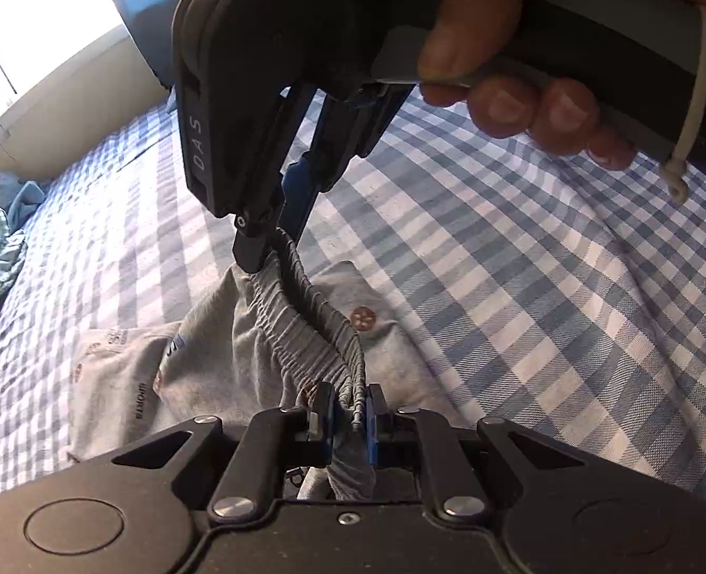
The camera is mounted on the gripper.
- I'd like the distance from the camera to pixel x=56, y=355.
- 0.363 m
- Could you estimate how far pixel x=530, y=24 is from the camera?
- 0.075 m
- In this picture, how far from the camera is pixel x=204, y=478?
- 0.076 m
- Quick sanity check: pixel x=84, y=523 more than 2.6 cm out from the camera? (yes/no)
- Yes
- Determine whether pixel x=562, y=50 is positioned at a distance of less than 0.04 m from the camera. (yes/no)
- No
